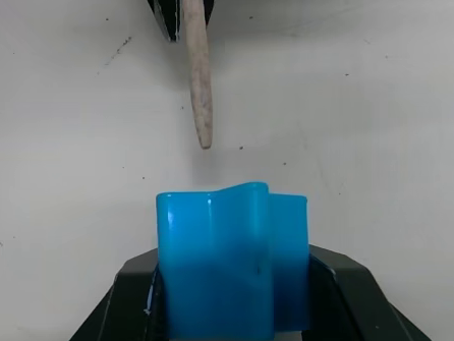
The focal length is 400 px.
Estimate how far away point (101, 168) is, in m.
0.109
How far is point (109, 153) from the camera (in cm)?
11.1
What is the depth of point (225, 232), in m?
0.077
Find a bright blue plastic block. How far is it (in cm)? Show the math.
Location: (234, 254)
Edge pixels: (230, 187), (237, 337)
Size in the image = sqrt((237 - 230)^2 + (337 - 187)^2) = 150 px
Physical size ≈ 2.9 cm
Depth = focal length * physical size / size in the image = 400 * 2.9 / 150 = 7.7 cm
